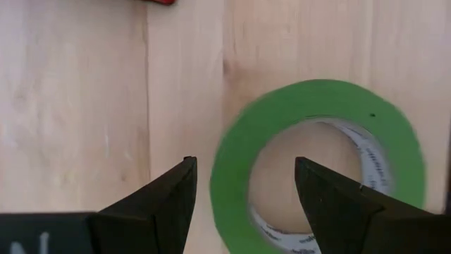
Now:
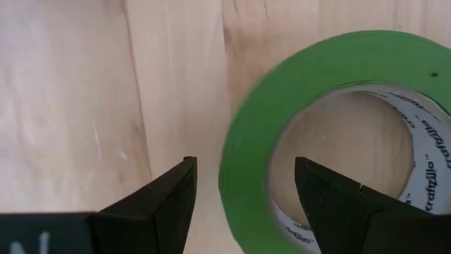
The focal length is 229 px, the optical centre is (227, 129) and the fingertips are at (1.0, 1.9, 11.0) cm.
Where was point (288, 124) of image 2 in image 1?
[268, 142]
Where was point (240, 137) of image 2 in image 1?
[231, 147]
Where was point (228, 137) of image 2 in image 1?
[221, 146]
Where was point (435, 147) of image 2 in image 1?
[375, 169]
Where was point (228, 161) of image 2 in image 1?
[218, 167]
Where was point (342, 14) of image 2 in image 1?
[314, 65]
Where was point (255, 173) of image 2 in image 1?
[240, 177]
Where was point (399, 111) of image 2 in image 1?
[352, 140]
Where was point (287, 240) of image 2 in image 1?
[261, 237]
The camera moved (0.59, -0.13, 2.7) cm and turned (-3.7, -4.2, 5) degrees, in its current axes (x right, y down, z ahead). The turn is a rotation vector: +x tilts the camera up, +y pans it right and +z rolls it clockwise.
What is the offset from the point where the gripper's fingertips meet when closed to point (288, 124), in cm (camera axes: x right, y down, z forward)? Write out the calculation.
Same point in image 1: (268, 142)
Lens distortion: small
Without the rotation = (268, 142) rotated by (3.7, 4.2, -5) degrees = (286, 123)
Shift in x = 286 - 288 = -2 px, too small to triangulate
Depth by eye ≈ 9.4 cm
Right of the camera = (x - centre x) × depth / focal length = (288 - 227) × 9.4 / 229 = 2.5 cm
Down from the camera = (y - centre y) × depth / focal length = (124 - 129) × 9.4 / 229 = -0.2 cm
From the fingertips = (right, down, depth) - fingertips = (2.5, -0.2, 9.4) - (1.0, 1.9, 11.0) = (1.5, -2.1, -1.6) cm
Between the fingers? no
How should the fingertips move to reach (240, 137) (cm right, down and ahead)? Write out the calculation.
Same point in image 1: (231, 147)
Lens distortion: small
Without the rotation = (231, 147) rotated by (3.7, 4.2, -5) degrees = (249, 131)
Shift in x = 249 - 240 = 9 px, too small to triangulate
Depth by eye ≈ 9.7 cm
Right of the camera = (x - centre x) × depth / focal length = (240 - 227) × 9.7 / 229 = 0.6 cm
Down from the camera = (y - centre y) × depth / focal length = (137 - 129) × 9.7 / 229 = 0.3 cm
From the fingertips = (right, down, depth) - fingertips = (0.6, 0.3, 9.7) - (1.0, 1.9, 11.0) = (-0.4, -1.6, -1.3) cm
Between the fingers? no
